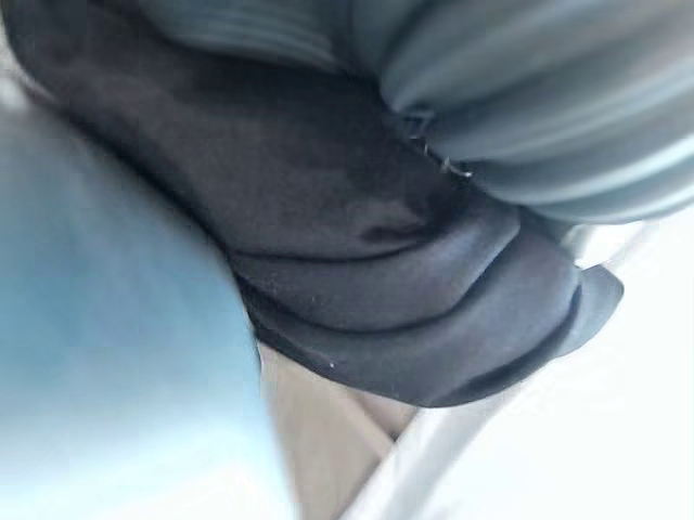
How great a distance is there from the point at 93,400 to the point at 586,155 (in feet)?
0.413

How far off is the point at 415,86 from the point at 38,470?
0.376 ft

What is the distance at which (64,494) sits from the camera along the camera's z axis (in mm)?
72

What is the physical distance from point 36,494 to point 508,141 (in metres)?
0.122

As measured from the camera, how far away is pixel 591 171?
63mm

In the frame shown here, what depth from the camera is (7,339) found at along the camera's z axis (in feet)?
0.250

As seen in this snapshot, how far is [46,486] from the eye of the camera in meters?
0.070

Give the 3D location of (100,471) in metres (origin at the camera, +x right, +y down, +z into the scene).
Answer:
(-0.062, 0.049, 0.079)

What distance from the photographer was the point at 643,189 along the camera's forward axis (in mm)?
62

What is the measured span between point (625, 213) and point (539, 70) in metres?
0.035

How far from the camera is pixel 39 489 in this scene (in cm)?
6.9

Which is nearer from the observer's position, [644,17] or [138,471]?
[644,17]

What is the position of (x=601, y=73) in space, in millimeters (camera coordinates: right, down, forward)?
(37, -30, 49)

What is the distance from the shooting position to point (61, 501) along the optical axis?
2.78 inches

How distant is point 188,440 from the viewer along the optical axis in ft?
0.320

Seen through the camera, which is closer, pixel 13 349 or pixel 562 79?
pixel 562 79

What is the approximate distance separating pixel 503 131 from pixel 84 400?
4.58 inches

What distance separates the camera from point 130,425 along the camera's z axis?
0.291 feet

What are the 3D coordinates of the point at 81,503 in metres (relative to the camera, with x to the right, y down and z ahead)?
(-0.062, 0.053, 0.074)
